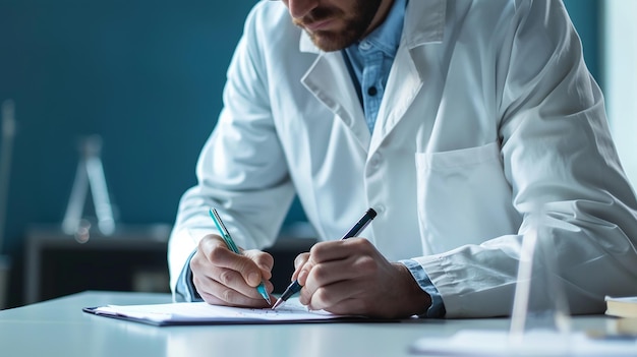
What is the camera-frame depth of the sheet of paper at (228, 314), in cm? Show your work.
Edge pixels: (101, 315), (323, 311)
Actual size parallel to the image plane: about 30.5 cm
Size in pixels = sqrt((323 - 101)^2 + (315 - 311)^2) = 222 px
Focal length: about 870 px
Depth = focal length * actual size / size in pixels = 870 * 30.5 / 222 = 119.5 cm
